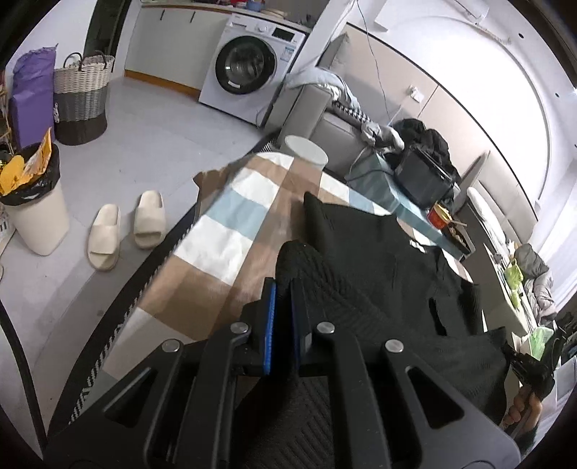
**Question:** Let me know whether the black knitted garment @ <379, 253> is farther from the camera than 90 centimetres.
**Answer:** no

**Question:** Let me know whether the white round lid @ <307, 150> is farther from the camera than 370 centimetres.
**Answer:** no

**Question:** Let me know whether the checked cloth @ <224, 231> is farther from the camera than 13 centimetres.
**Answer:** yes

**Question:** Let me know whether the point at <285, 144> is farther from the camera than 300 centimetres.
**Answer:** no

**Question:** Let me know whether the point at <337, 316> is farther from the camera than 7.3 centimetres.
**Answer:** yes

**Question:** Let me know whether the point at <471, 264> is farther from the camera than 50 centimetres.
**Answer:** yes

